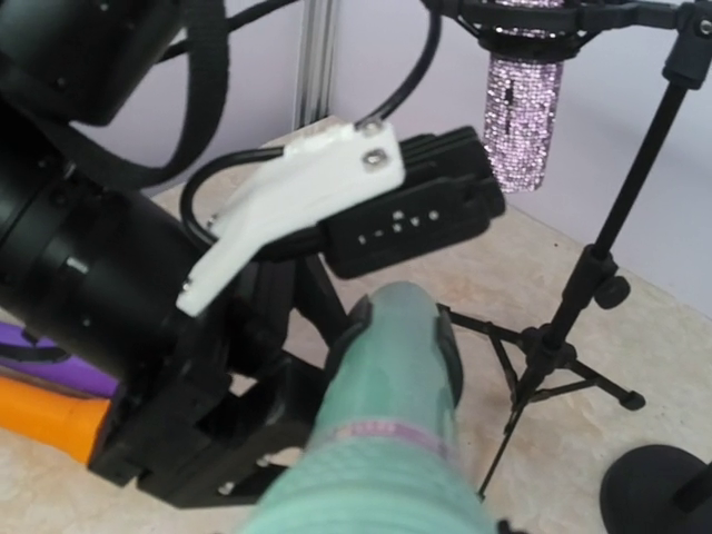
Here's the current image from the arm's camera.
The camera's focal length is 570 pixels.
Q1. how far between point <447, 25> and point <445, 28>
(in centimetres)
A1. The distance separating point <447, 25> and point <445, 28> is roughly 0.6 cm.

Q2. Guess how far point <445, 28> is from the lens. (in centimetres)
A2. Looking through the camera, point <445, 28> is about 58.5 cm away.

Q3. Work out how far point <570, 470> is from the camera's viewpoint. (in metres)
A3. Point <570, 470> is at a depth of 0.387 m.

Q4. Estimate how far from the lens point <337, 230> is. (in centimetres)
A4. The z-distance from the camera to point <337, 230> is 15.2 cm.

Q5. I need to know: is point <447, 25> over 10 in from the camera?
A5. Yes.

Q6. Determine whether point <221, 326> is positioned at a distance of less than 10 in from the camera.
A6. Yes.

